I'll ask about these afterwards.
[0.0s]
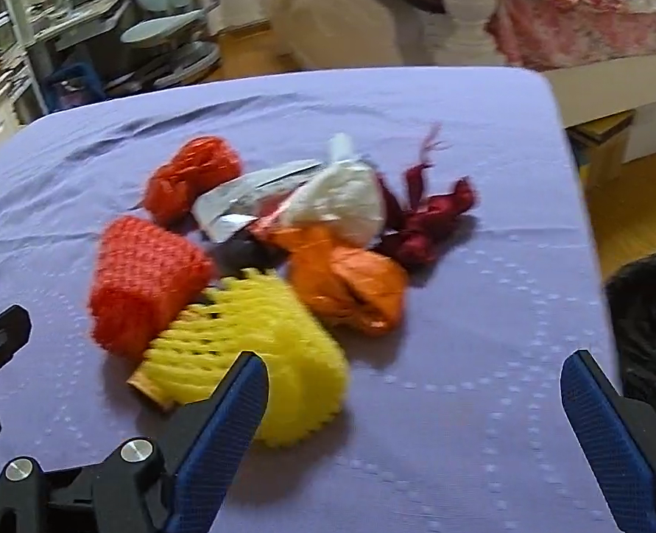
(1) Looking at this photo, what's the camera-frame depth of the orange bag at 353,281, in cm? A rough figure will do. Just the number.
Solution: 20
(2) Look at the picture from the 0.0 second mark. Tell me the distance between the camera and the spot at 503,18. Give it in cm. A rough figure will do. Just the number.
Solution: 65
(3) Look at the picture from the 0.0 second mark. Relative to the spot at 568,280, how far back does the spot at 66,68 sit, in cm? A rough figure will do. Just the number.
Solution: 151
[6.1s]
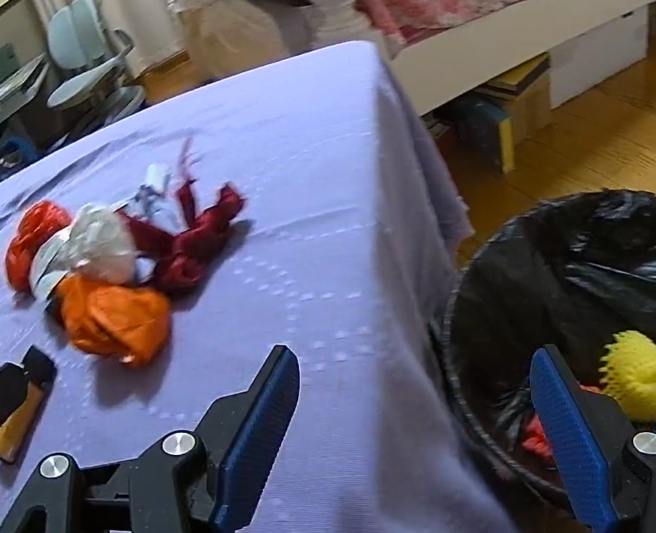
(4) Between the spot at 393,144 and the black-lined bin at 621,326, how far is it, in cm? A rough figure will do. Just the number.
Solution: 24
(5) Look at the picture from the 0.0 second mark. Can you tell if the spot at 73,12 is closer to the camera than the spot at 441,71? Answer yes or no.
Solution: No.
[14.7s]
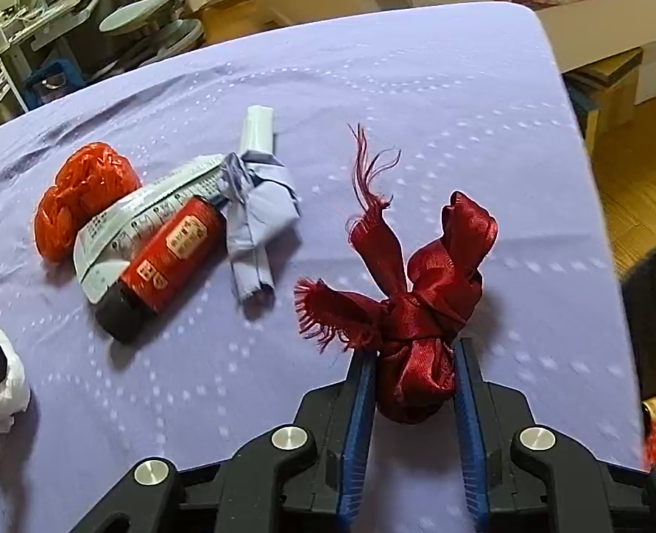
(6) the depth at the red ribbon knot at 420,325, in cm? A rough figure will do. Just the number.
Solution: 11
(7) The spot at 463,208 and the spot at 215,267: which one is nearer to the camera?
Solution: spot at 463,208
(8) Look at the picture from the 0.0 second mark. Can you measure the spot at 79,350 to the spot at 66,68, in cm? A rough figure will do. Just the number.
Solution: 206
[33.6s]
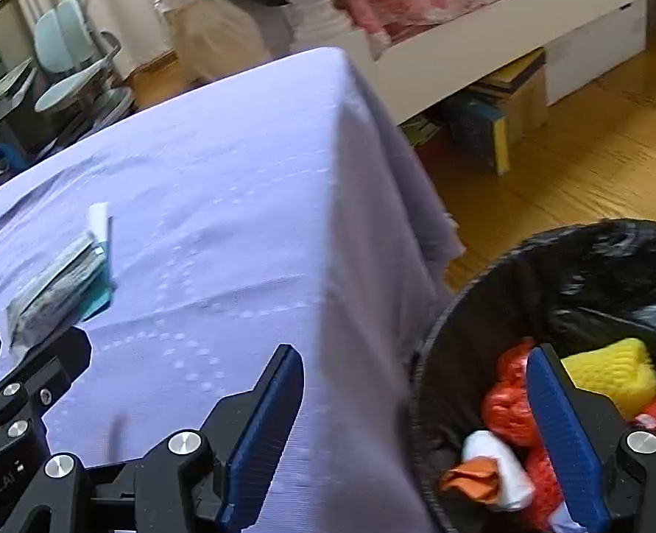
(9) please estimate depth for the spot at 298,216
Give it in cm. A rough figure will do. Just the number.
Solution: 21
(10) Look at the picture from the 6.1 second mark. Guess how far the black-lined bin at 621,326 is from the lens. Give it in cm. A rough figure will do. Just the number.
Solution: 32
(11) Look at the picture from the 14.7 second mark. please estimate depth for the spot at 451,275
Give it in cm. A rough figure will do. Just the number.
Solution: 12
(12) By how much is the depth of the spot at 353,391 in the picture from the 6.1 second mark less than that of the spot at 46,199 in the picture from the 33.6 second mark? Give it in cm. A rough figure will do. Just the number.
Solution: 21
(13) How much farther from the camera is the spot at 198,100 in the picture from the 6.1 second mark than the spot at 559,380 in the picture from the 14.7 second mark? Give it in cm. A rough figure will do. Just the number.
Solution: 30
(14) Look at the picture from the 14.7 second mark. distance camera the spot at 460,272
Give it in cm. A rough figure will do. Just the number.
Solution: 12
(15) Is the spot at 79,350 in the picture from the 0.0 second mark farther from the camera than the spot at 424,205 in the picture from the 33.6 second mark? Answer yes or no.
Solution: No.
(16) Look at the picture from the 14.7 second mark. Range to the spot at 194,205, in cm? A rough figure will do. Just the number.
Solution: 19
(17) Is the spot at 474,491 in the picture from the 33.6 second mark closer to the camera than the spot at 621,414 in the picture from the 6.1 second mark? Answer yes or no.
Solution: No.
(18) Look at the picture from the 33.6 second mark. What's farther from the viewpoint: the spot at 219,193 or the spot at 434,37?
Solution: spot at 434,37
